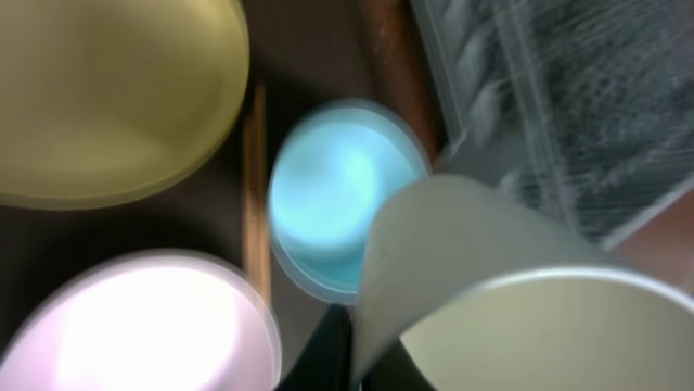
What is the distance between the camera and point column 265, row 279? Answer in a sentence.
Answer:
Point column 265, row 279 has a depth from the camera of 24.6 cm.
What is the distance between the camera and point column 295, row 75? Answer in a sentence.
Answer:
Point column 295, row 75 has a depth from the camera of 27.2 cm.
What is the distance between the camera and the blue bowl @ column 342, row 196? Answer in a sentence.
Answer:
The blue bowl @ column 342, row 196 has a depth from the camera of 27.8 cm.
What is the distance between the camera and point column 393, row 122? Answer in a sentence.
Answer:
Point column 393, row 122 has a depth from the camera of 31.5 cm.
